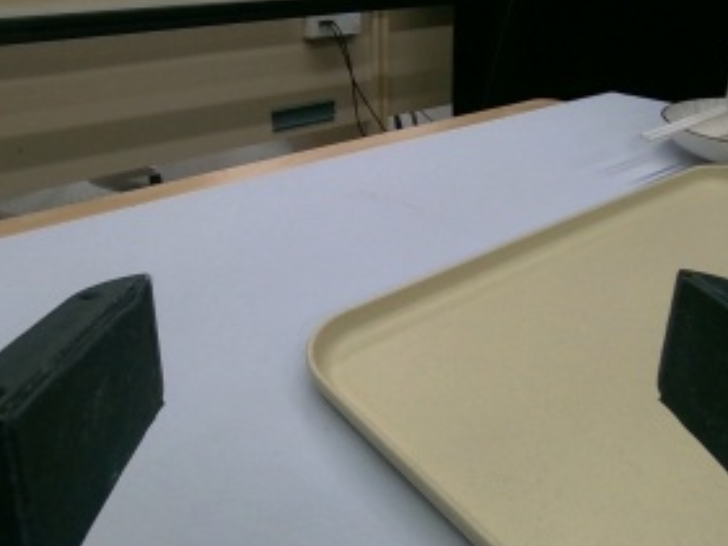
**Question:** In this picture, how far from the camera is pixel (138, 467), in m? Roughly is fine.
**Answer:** Pixel (138, 467) sits about 0.19 metres away.

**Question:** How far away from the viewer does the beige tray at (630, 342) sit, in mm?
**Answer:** That's 251 millimetres.

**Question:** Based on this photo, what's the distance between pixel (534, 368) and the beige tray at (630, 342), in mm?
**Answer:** Roughly 50 millimetres.

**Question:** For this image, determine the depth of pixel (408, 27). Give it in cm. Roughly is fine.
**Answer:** 162 centimetres.

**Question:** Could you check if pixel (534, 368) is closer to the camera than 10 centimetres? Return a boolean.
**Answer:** false

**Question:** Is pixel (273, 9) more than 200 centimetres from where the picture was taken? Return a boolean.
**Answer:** false

